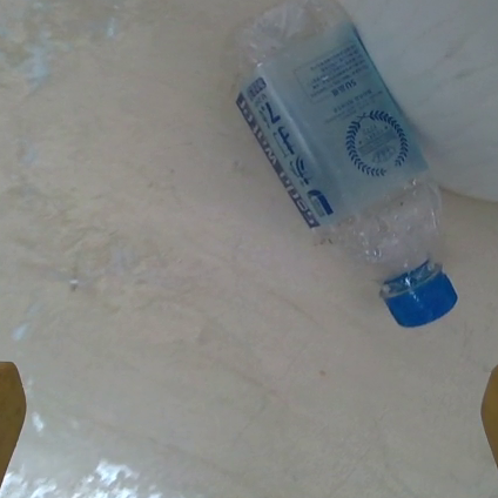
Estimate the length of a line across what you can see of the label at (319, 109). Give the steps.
Physical span ≈ 7.6 cm
Opposite edges: (286, 50), (372, 202)
Span in the image = √((372 - 286)² + (202 - 50)²) = 175 px
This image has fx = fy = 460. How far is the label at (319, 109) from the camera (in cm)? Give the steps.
Distance from the camera = focal length × physical span / span in the image = 460 × 7.6 / 175 = 20.0 cm
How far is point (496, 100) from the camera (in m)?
0.16
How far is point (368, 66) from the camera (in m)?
0.20
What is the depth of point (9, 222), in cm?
22.7
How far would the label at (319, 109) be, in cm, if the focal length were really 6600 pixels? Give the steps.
Distance from the camera = focal length × physical span / span in the image = 6600 × 7.6 / 175 = 286.6 cm
